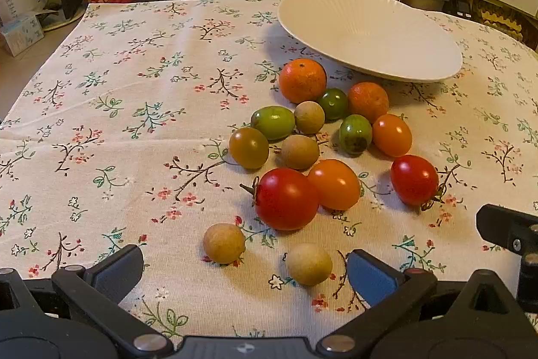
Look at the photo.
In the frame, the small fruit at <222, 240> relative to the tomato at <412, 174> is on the left.
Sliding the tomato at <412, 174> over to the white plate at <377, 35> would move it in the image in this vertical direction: up.
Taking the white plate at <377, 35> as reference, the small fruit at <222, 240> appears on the left side in the photo.
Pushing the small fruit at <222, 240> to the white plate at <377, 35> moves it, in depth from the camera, farther
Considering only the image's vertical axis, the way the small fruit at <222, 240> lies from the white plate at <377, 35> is down.
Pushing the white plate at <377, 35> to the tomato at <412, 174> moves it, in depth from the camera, closer
